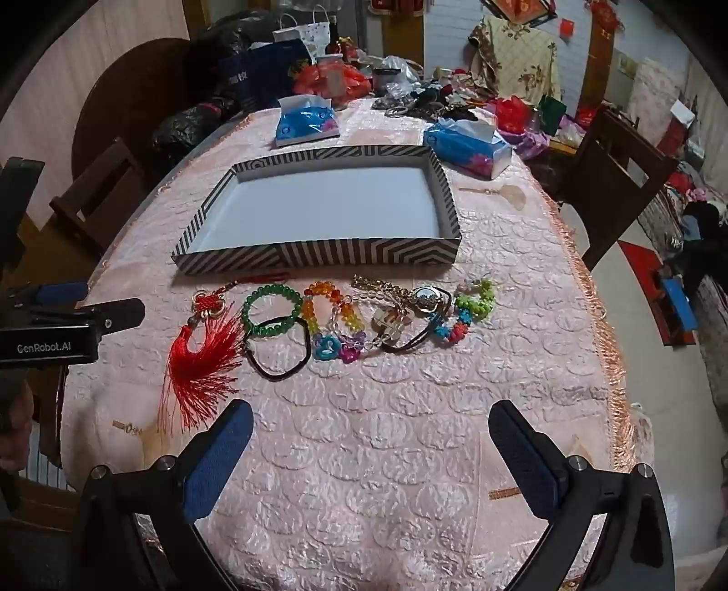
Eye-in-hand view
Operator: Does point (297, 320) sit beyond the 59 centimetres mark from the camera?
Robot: nope
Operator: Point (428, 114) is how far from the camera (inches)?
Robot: 20.4 inches
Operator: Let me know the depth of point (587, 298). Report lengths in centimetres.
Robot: 24.7 centimetres
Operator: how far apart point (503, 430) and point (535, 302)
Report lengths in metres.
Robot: 0.207 metres
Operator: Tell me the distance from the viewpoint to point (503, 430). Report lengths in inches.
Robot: 3.7 inches
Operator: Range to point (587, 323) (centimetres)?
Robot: 23.1 centimetres
